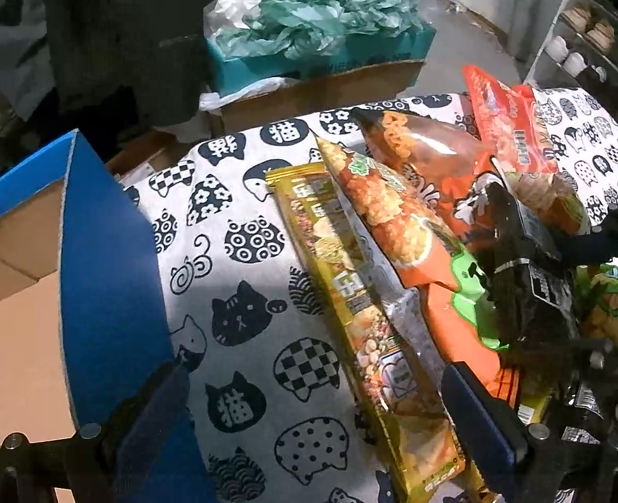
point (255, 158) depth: 23 cm
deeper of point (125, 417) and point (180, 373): Point (180, 373)
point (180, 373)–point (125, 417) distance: 3 cm
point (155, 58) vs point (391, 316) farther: Point (155, 58)
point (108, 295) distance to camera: 12 cm
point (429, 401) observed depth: 14 cm
